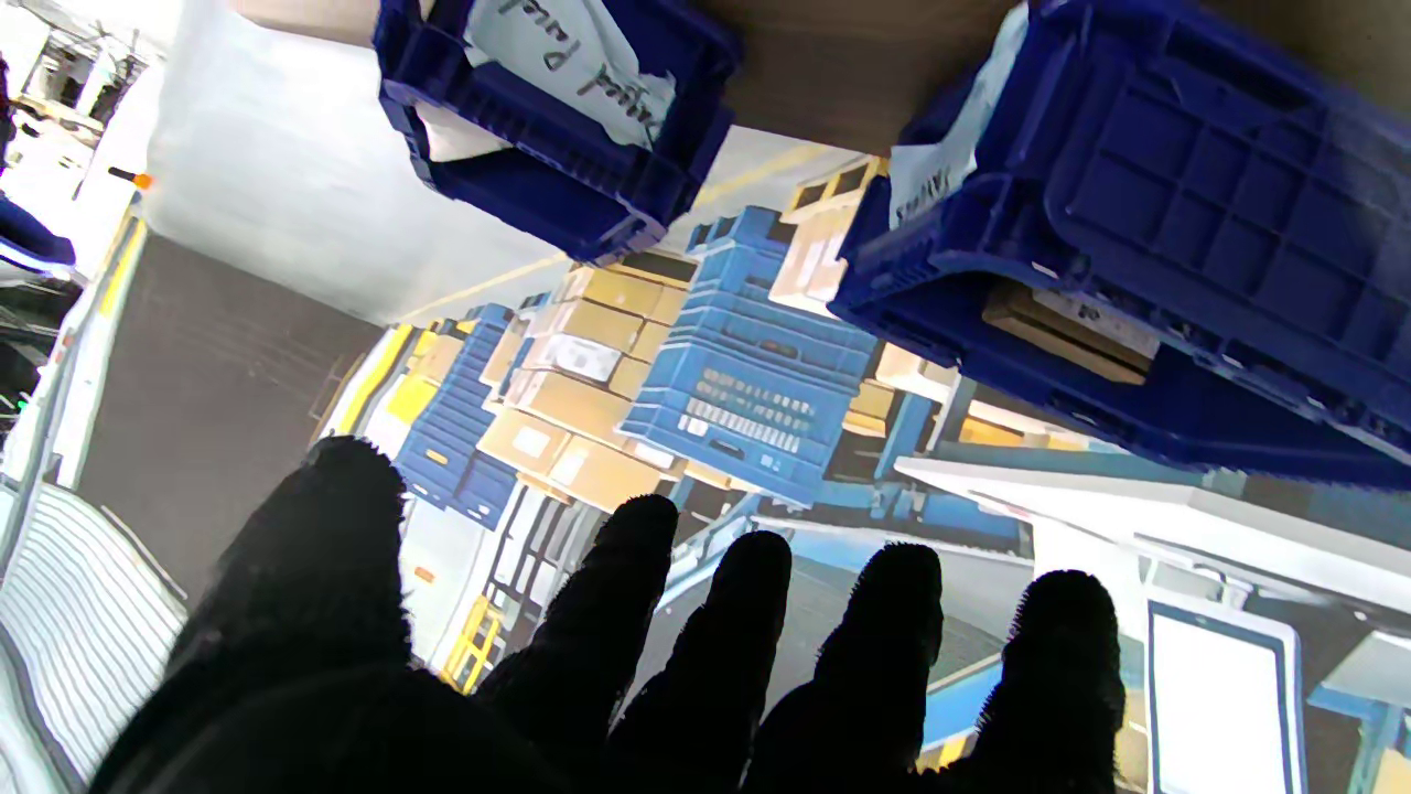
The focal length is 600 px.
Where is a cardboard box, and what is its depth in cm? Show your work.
Position in the image: (1064, 331)
Opposite edges: (992, 294), (1149, 363)
Size in pixels = sqrt((1149 - 992)^2 + (363 - 294)^2) = 171 px
Actual size: about 10.6 cm
Depth = focal length * actual size / size in pixels = 600 * 10.6 / 171 = 37.2 cm
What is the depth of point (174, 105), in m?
0.85
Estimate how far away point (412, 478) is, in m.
0.63
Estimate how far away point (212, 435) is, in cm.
75.9
